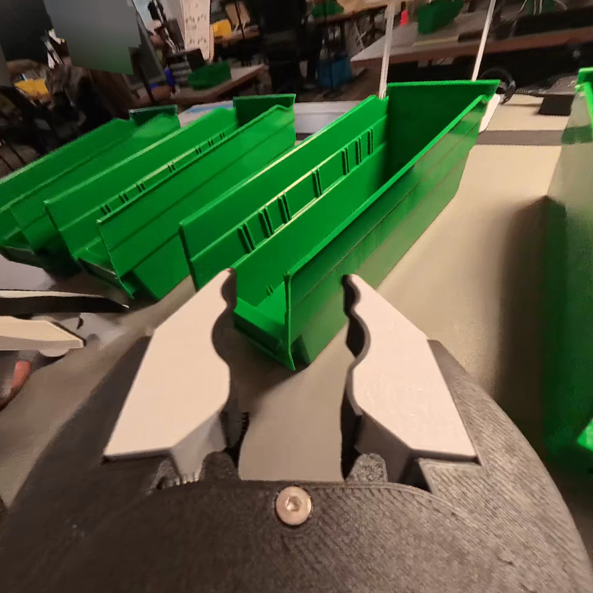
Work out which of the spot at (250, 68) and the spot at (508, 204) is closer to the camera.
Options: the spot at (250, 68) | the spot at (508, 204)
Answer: the spot at (508, 204)
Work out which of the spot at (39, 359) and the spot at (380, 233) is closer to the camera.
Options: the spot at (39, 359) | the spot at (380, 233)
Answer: the spot at (380, 233)
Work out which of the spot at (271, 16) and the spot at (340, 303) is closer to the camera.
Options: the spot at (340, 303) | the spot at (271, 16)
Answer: the spot at (340, 303)
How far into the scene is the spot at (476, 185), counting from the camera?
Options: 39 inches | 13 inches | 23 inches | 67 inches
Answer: 13 inches
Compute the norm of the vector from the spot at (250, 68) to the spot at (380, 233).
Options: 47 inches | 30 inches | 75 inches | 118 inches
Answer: 118 inches
